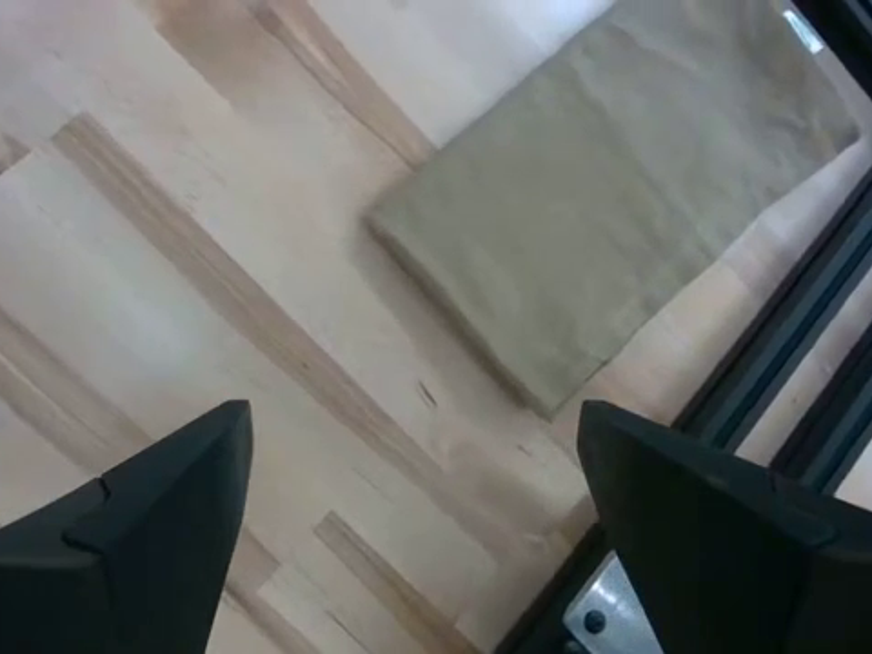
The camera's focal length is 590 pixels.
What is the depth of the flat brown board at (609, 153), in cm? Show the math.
True span: about 12.5 cm
Edges: (534, 70), (709, 265)
Span in the image = sqrt((709 - 534)^2 + (265 - 70)^2) = 262 px
Depth = focal length * true span / span in the image = 590 * 12.5 / 262 = 28.1 cm
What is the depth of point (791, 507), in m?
0.066
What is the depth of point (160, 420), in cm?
23.2
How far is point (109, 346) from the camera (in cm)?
23.1
